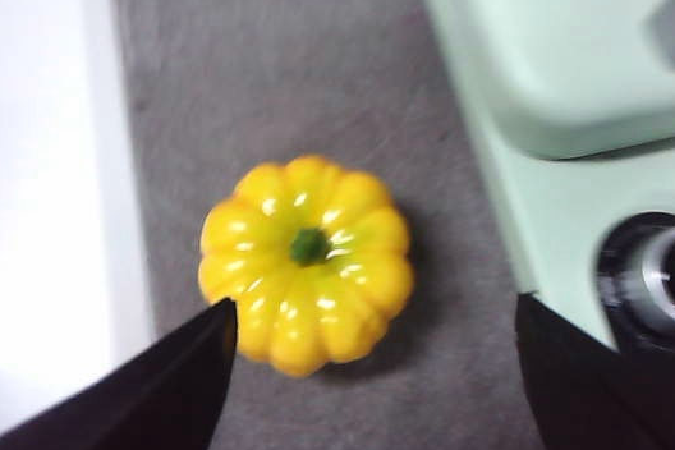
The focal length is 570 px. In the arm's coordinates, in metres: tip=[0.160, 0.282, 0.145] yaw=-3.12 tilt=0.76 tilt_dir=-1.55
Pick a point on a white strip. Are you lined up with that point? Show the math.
White strip: at (21, 166)
Going straight down, the gripper lands at: (373, 364)
Gap right in the picture ≈ -0.162 m
Gap up in the picture ≈ 0.084 m
Picture right, in the arm's axes = (cos(yaw), sin(yaw)) = (cos(-3.12), sin(-3.12)) = (-1.000, -0.022)
Picture up, in the arm's axes = (-sin(yaw), cos(yaw)) = (0.022, -1.000)
Move = gap right · picture right + gap up · picture up = -0.162 · (-1.000, -0.022) + 0.084 · (0.022, -1.000) = (0.164, -0.080) m
New position = tip + move = (0.160, 0.282) + (0.164, -0.080) = (0.324, 0.202) m
Distance to move = √(0.164² + (-0.080)²) = 0.182 m
Lined up (within 0.02 m)? 0.182 ≥ 0.02, so no
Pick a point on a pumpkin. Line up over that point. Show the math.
Pumpkin: at (307, 260)
Going straight down, the gripper lands at: (373, 364)
Gap right in the picture ≈ -0.024 m
Gap up in the picture ≈ 0.030 m
Picture right, in the arm's axes = (cos(yaw), sin(yaw)) = (cos(-3.12), sin(-3.12)) = (-1.000, -0.022)
Picture up, in the arm's axes = (-sin(yaw), cos(yaw)) = (0.022, -1.000)
Move = gap right · picture right + gap up · picture up = -0.024 · (-1.000, -0.022) + 0.030 · (0.022, -1.000) = (0.025, -0.029) m
New position = tip + move = (0.160, 0.282) + (0.025, -0.029) = (0.185, 0.253) m
Distance to move = √(0.025² + (-0.029)²) = 0.038 m
Lined up to begin with (within 0.02 m)? 0.038 ≥ 0.02, so no
